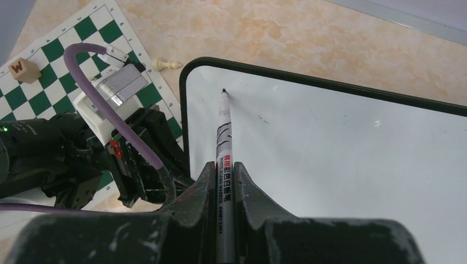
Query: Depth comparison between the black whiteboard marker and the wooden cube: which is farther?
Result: The wooden cube.
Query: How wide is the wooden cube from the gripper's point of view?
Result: 4.2 centimeters.
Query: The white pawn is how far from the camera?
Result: 42.2 centimeters.
